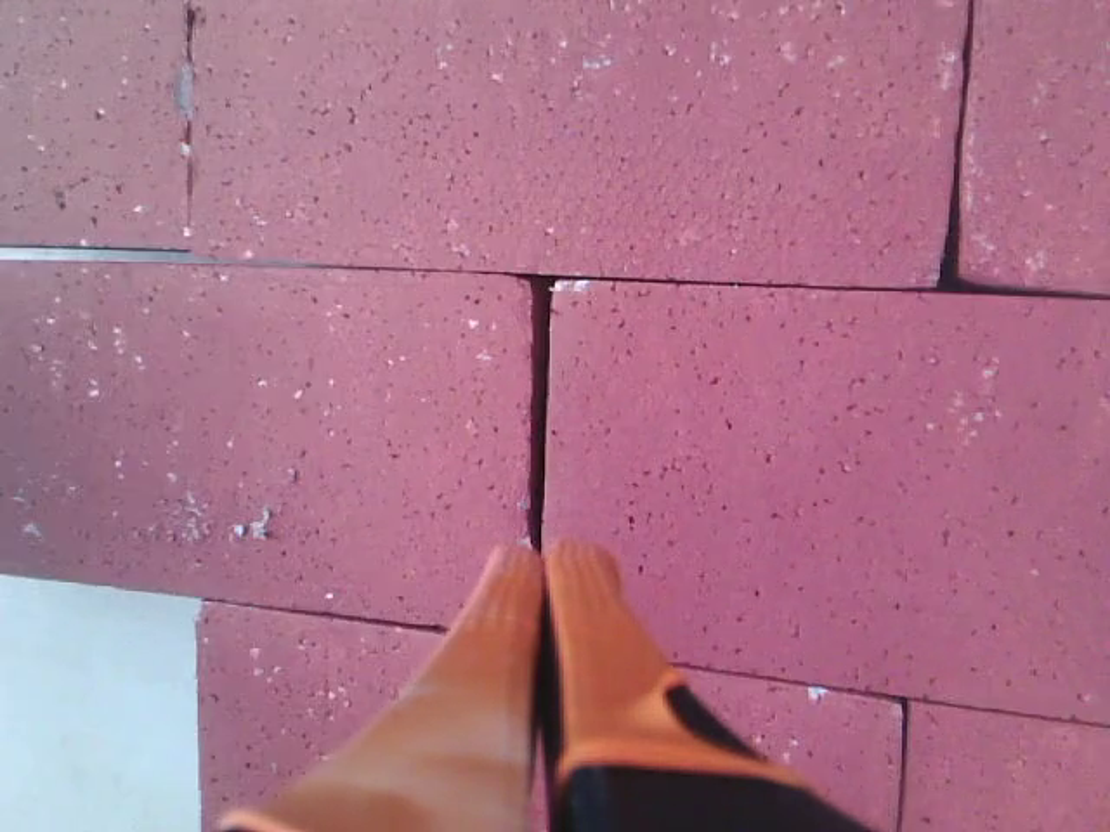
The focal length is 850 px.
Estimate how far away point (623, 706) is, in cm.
7.7
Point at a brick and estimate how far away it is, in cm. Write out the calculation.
Location: (845, 489)
Edge pixels: (824, 684), (838, 294)
Span in the image = sqrt((838 - 824)^2 + (684 - 294)^2) = 390 px
True span ≈ 11.8 cm
Distance from the camera = focal length * true span / span in the image = 850 * 11.8 / 390 = 25.7 cm
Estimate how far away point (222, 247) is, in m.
0.292
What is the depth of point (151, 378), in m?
0.305
